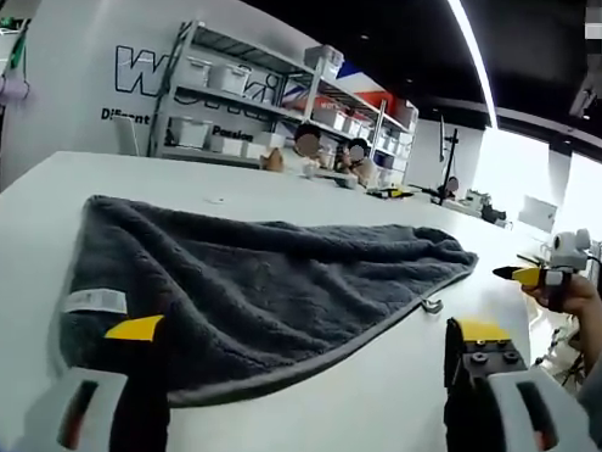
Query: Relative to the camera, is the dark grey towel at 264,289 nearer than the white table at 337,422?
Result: nope
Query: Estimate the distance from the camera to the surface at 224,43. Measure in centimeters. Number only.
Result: 194.0
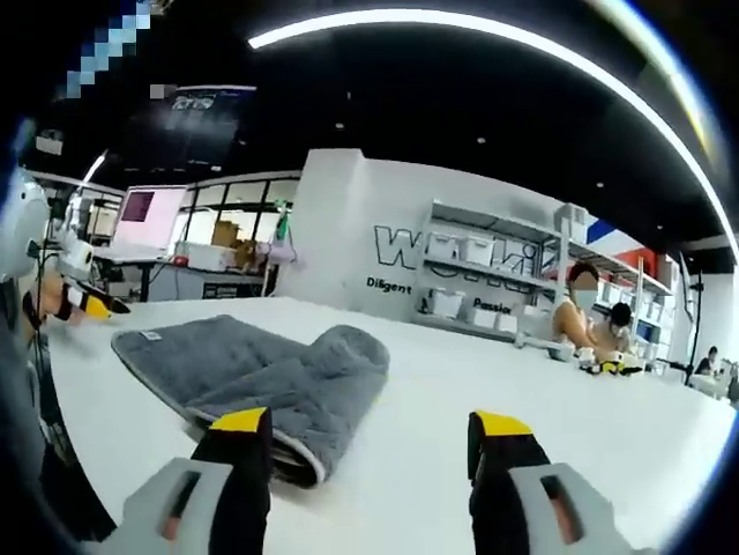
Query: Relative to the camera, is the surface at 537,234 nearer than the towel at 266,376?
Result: nope
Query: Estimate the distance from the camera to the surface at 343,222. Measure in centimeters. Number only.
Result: 272.6
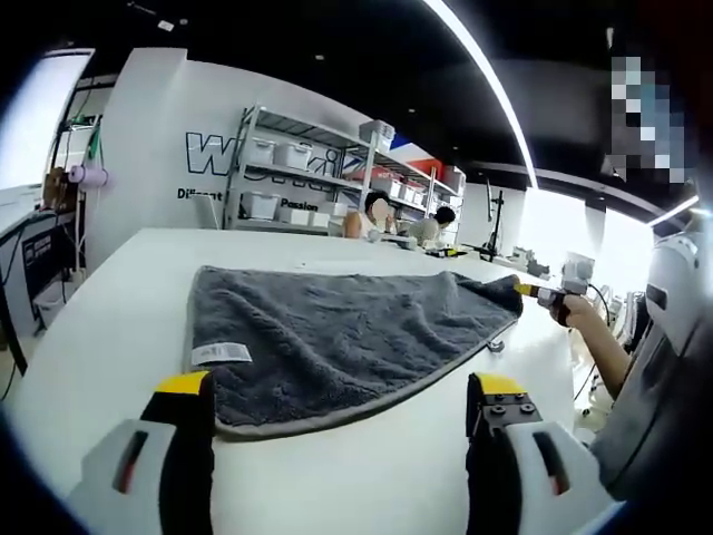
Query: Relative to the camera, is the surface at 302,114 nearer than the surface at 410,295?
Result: nope
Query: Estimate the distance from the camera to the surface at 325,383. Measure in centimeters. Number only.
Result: 15.8
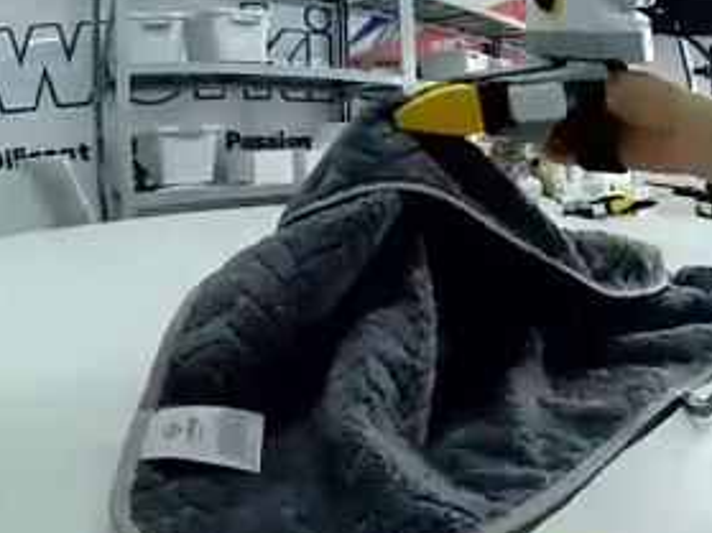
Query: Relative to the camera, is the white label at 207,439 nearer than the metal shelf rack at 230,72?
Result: yep
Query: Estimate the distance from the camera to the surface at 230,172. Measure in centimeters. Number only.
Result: 263.7
